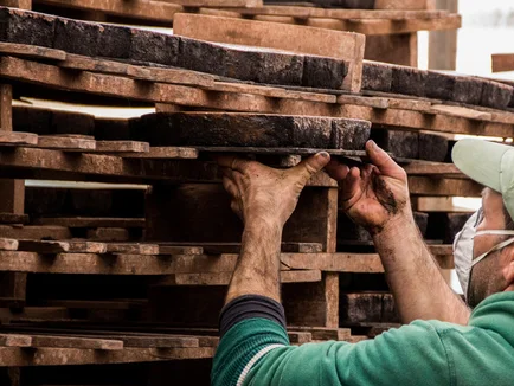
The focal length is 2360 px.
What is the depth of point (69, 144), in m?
7.620
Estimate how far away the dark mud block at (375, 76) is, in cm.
1018.3
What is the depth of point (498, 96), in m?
11.194
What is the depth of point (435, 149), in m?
10.661
